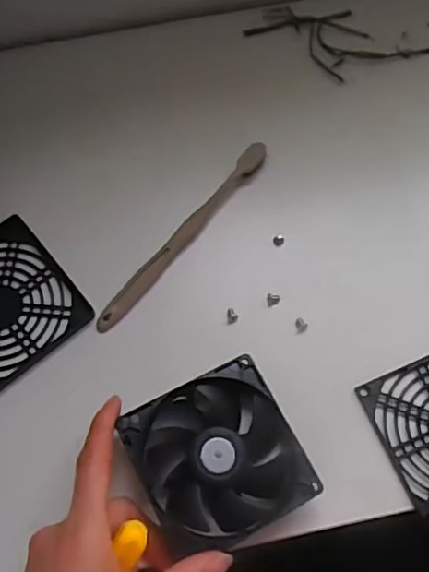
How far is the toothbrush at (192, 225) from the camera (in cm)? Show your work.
Edge pixels: (265, 145), (97, 331)
Real size across the line of sight ~ 17.6 cm
Apparent size = sqrt((265 - 97)**2 + (331 - 145)**2) = 251 px
Focal length ~ 580 px
Depth = focal length * real size / apparent size = 580 * 17.6 / 251 = 40.7 cm
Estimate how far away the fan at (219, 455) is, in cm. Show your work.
Edge pixels: (178, 386), (254, 533)
Real size across the line of sight ~ 9.8 cm
Apparent size = sqrt((254 - 178)**2 + (533 - 386)**2) = 165 px
Depth = focal length * real size / apparent size = 580 * 9.8 / 165 = 34.4 cm
